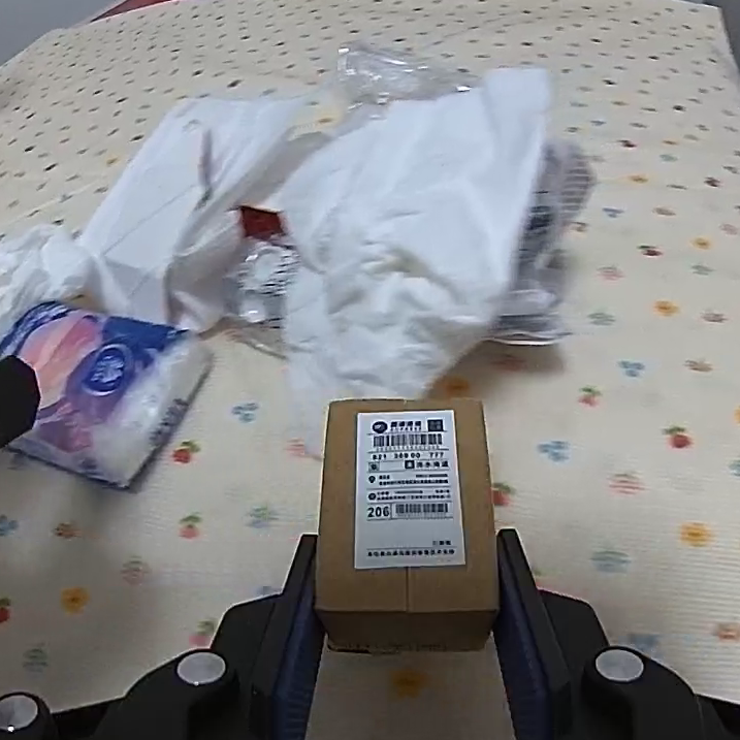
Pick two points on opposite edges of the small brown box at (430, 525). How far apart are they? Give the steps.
Real size ≈ 3.1 cm
Opposite edges: (320, 527), (493, 524)
Size in the image = √((493 − 320)² + (527 − 524)²) = 173 px
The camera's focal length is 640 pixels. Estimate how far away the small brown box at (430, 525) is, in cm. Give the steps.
Distance from the camera = focal length × real size ÷ size in the image = 640 × 3.1 ÷ 173 = 11.5 cm
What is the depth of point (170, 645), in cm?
13.8
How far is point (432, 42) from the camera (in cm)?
39.0
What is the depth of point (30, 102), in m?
0.41
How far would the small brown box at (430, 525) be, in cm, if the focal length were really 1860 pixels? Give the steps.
Distance from the camera = focal length × real size ÷ size in the image = 1860 × 3.1 ÷ 173 = 33.3 cm
